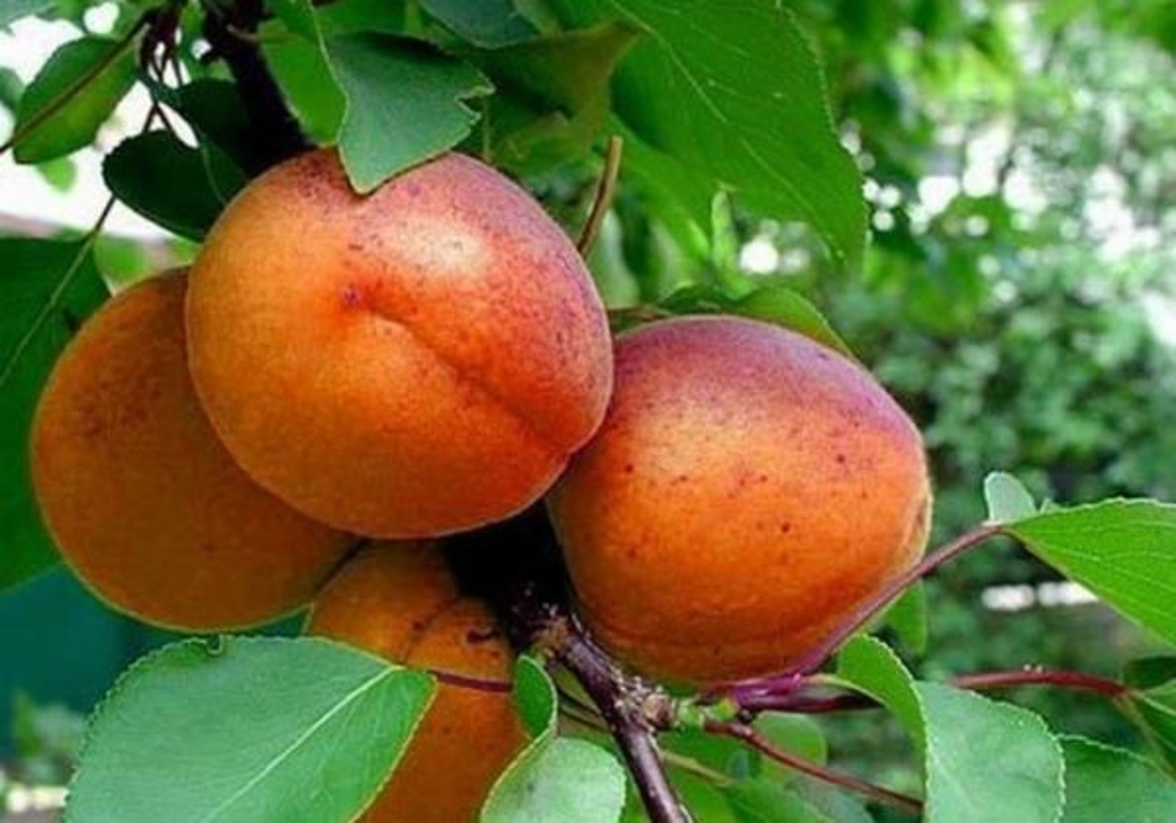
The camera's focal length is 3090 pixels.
Is the green leaf at pixel (761, 308) or the apricot cluster at pixel (463, 434) the nearer one? apricot cluster
Not the length, the width: how wide is the apricot cluster at pixel (463, 434), in inches? Number only. 4.1
Length of the apricot stem at pixel (959, 680), in inches? Number only. 1.9
